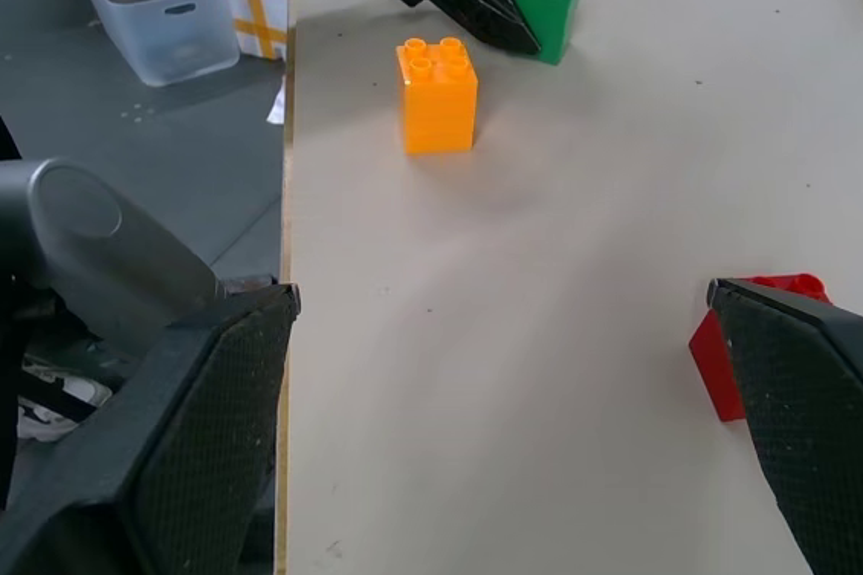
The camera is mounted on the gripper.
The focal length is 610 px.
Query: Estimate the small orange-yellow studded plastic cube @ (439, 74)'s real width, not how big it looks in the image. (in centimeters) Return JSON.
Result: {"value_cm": 3.0}
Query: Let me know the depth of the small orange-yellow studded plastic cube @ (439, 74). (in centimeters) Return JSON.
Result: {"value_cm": 25.7}
